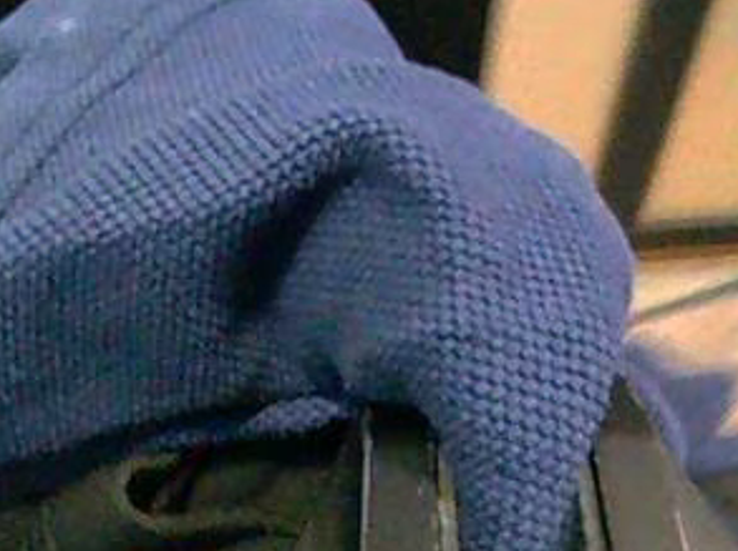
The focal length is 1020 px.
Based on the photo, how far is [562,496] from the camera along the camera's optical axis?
0.256 ft

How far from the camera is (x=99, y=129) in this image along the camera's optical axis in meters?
0.098

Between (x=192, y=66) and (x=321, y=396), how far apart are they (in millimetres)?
36

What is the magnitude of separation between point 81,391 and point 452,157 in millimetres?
43

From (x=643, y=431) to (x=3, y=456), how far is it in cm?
6.2

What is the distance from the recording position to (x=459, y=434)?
0.078 metres

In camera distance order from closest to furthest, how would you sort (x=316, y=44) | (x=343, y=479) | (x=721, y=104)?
1. (x=343, y=479)
2. (x=316, y=44)
3. (x=721, y=104)

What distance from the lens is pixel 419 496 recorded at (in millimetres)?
76

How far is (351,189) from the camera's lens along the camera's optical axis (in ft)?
0.286

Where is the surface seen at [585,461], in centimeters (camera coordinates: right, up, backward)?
(1.7, -1.5, -8.0)

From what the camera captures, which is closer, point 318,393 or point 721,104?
point 318,393

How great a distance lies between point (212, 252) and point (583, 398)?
0.034 meters

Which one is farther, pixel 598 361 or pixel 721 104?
pixel 721 104

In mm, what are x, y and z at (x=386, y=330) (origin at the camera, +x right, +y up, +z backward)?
(1, -4, -82)

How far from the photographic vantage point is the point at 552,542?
0.078 m

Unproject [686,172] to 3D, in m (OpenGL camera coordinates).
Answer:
(0.286, 0.093, -0.908)

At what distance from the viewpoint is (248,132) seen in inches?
3.49

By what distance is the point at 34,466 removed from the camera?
0.106 meters

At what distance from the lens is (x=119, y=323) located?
0.308 feet

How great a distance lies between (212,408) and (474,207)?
1.41 inches

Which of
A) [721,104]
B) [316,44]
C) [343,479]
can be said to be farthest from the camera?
[721,104]

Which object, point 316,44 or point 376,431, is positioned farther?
point 316,44
